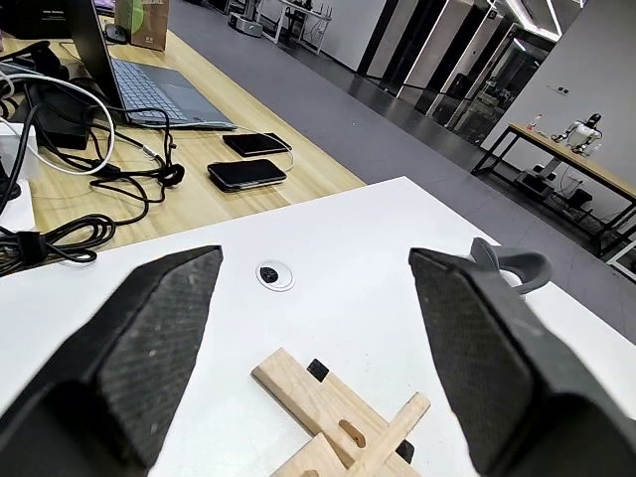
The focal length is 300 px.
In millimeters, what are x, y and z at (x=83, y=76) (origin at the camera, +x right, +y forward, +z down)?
(-506, 653, -370)

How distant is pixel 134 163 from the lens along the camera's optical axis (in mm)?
500

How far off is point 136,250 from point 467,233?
0.758 meters

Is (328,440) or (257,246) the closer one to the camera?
(328,440)

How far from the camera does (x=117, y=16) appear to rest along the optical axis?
0.945 meters

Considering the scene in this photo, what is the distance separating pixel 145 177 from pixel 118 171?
0.037 meters

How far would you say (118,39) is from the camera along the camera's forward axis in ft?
2.921

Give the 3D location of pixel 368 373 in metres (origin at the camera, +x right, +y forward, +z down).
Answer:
(0.064, 0.369, 0.156)

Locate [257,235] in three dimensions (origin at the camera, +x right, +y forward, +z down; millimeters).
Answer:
(-93, 477, -17)

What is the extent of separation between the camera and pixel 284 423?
0.956 feet

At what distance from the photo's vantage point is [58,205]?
0.384 m

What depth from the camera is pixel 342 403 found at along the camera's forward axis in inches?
12.51

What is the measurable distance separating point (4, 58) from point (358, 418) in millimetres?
881

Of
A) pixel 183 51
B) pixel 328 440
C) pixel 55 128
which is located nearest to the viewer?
pixel 328 440

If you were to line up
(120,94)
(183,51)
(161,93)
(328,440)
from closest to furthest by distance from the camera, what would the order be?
(328,440)
(120,94)
(161,93)
(183,51)

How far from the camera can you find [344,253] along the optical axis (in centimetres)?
52.8

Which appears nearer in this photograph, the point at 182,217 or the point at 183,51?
the point at 182,217

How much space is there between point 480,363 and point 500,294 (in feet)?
0.050

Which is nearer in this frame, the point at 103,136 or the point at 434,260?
the point at 434,260

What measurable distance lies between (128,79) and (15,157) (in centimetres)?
48.5

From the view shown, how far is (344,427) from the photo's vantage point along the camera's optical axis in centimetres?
30.1

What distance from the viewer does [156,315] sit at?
2.55 inches

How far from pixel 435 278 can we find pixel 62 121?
2.032 ft
